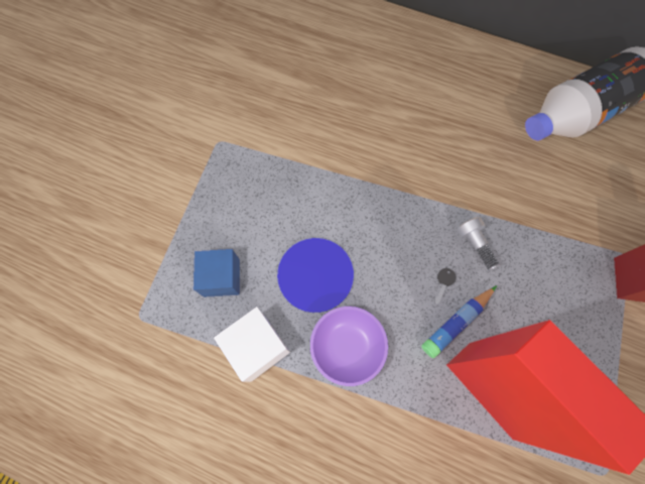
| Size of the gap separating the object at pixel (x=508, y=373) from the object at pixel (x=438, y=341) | 0.6 inches |
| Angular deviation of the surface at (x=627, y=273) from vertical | 0 degrees |
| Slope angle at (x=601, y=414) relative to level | 0 degrees |
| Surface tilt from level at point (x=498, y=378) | 90 degrees |
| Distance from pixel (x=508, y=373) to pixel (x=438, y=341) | 5.0 inches |
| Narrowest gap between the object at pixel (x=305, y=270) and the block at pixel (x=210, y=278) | 1.7 inches |
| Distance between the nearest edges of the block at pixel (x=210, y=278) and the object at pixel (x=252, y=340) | 1.4 inches |
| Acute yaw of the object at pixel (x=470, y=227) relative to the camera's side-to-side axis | 66 degrees |
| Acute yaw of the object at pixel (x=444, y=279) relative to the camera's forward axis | 37 degrees |
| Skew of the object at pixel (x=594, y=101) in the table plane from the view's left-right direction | 30 degrees |
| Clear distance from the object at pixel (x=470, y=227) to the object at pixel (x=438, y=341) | 0.7 inches |
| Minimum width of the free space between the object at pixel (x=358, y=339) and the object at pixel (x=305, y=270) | 0.5 inches |
